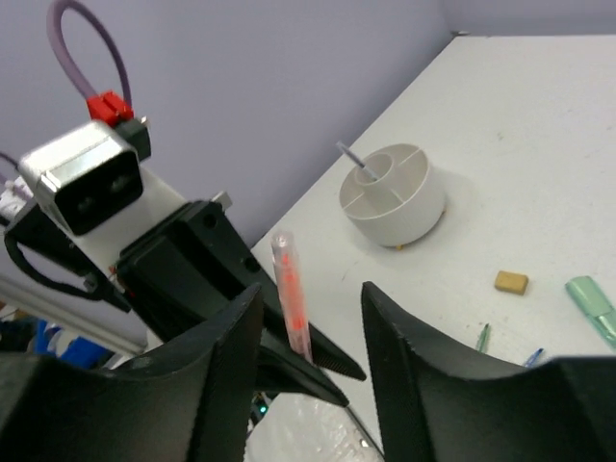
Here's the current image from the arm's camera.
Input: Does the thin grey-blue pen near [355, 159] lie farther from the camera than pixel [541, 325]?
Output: yep
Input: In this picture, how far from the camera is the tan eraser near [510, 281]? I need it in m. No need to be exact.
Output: 0.45 meters
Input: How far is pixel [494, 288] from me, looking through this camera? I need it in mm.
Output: 471 millimeters
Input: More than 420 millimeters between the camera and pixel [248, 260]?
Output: nope
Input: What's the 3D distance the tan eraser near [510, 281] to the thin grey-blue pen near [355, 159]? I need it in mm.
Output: 270 millimeters
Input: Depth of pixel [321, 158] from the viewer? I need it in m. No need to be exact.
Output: 0.88 meters
